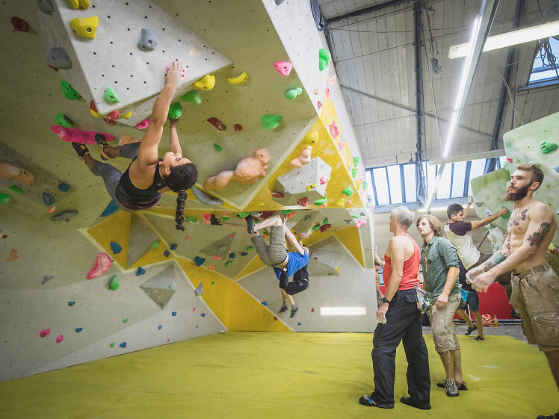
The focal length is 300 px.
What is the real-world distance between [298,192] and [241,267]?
3741 mm

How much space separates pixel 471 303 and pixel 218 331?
482cm

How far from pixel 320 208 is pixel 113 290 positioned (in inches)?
128

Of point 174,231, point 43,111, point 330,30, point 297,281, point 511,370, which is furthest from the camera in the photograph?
point 330,30

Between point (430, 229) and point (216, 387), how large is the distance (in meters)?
2.29

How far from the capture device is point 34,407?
2.14 m

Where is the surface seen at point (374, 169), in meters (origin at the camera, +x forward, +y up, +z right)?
(10.48, 1.40, 3.37)

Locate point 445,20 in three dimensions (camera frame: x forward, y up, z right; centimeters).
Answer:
(555, 354, 310)

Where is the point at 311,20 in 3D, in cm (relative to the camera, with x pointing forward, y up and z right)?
(263, 167, 28)

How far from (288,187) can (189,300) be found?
3.38 m

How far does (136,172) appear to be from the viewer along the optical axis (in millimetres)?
1865

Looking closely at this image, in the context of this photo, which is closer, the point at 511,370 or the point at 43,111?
the point at 43,111

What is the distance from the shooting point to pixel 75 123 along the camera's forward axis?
2397 mm

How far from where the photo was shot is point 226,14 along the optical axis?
1724 millimetres

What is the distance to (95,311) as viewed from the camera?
3798 millimetres

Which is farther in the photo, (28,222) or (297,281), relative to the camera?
(297,281)

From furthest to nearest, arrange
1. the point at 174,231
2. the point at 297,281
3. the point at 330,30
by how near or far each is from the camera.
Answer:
the point at 330,30
the point at 174,231
the point at 297,281

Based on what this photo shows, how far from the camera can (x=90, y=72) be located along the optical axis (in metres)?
1.52

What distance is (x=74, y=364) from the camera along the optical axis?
11.6 feet

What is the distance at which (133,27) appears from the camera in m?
1.62

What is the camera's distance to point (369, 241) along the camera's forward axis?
622 centimetres

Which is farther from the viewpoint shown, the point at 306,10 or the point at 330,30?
the point at 330,30

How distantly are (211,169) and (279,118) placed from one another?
0.95 meters
